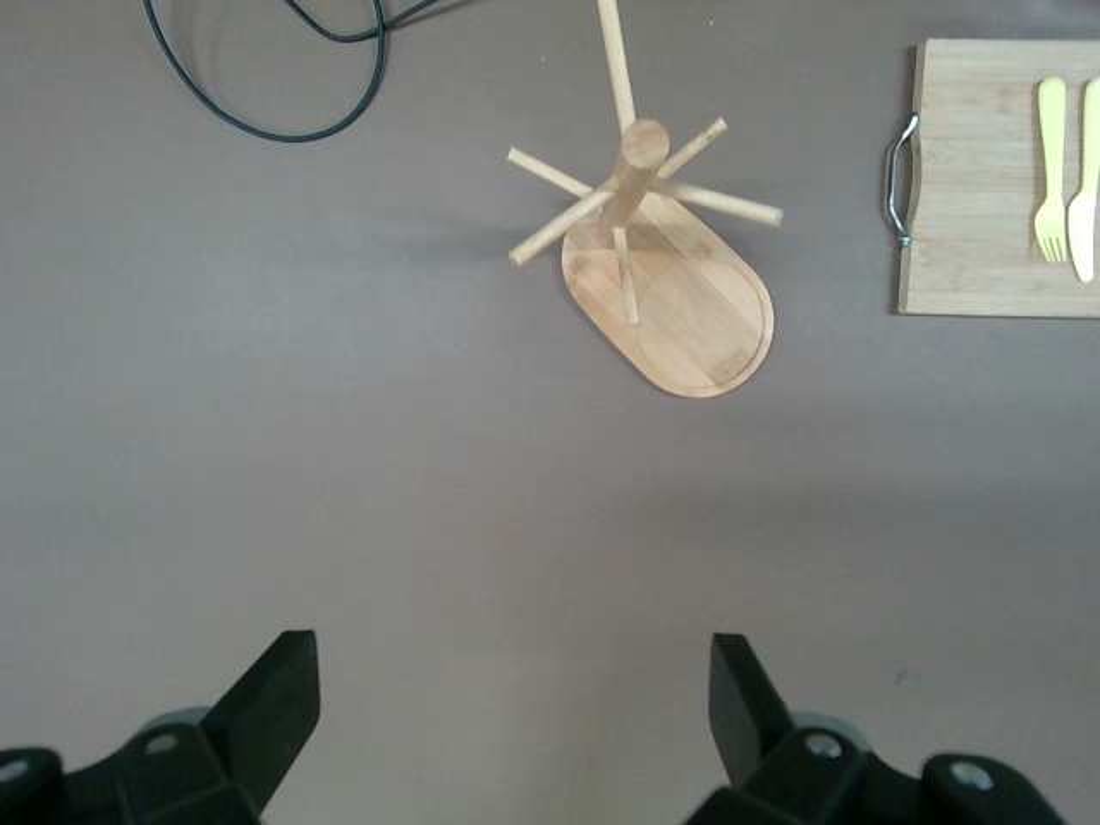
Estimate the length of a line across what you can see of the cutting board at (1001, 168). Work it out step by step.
Real size ≈ 23.7 cm
Endpoints: (999, 314), (1003, 41)
Size in the image = √((1003 - 999)² + (314 - 41)²) = 273 px
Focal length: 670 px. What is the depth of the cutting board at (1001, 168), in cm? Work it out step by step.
Distance = focal length · real size / size in the image = 670 · 23.7 / 273 = 58.2 cm
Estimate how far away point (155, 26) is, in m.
0.598
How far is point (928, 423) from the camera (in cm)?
63.3
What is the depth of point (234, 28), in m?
0.604
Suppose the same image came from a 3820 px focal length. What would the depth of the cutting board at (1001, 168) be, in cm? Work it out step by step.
Distance = focal length · real size / size in the image = 3820 · 23.7 / 273 = 331.6 cm
